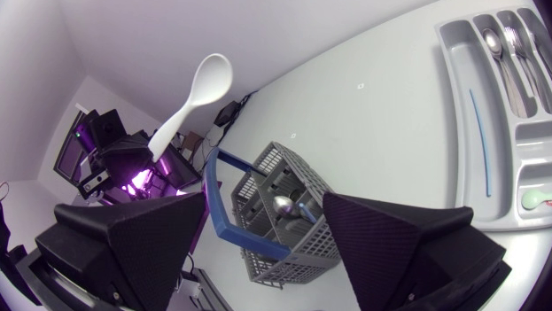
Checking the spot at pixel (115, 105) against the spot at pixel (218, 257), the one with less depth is the spot at pixel (218, 257).
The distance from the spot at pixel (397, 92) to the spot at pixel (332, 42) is 41.4 cm.
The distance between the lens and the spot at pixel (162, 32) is 81.3 cm.
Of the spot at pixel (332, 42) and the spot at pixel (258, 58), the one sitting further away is the spot at pixel (258, 58).
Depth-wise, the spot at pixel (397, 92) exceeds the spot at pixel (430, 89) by 6.5 cm.
